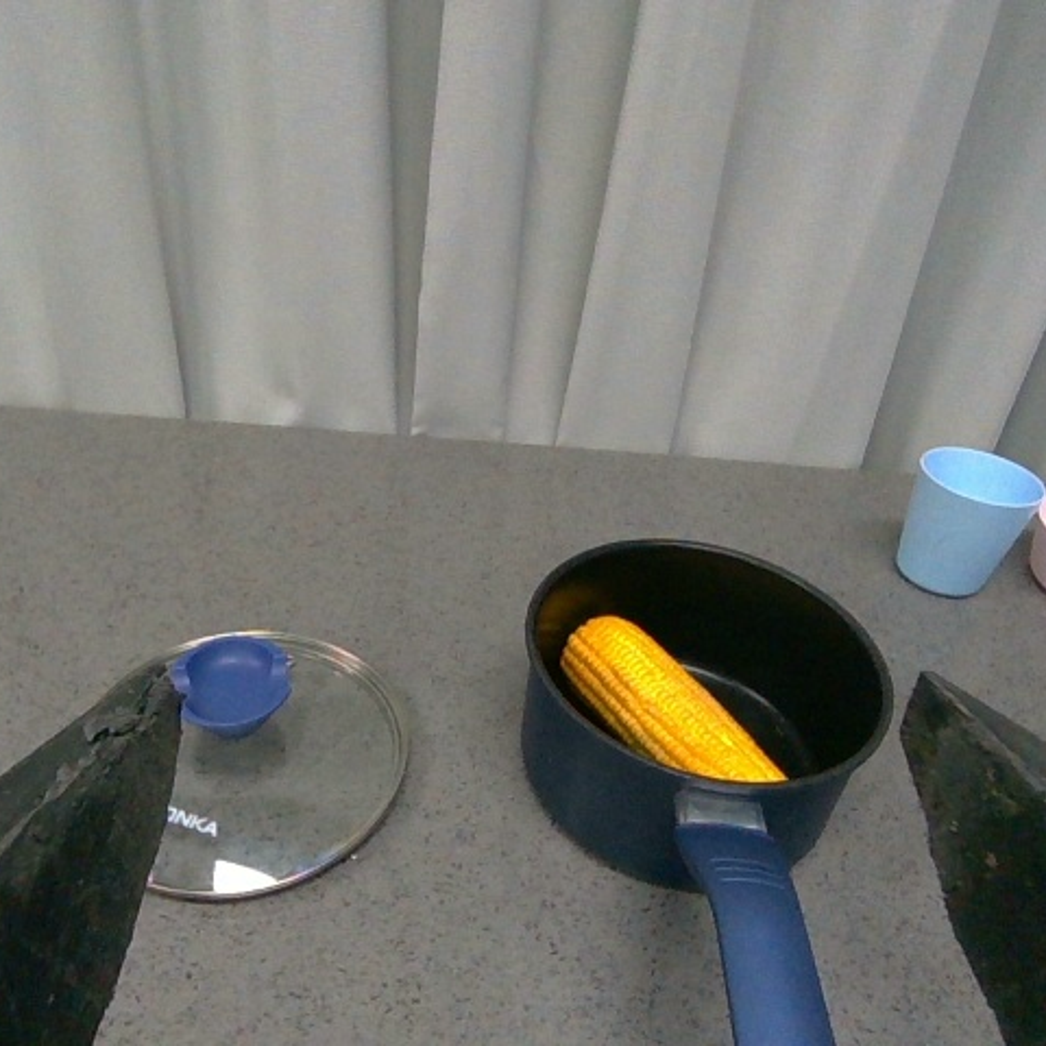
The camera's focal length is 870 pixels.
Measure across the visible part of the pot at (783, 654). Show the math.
Actual size ≈ 13.3 cm
Edges: (525, 758), (829, 814)
Size in the image = √((829 - 525)² + (814 - 758)²) = 309 px
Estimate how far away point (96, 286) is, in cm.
68.4
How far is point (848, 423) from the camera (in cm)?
73.2
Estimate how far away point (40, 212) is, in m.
0.656
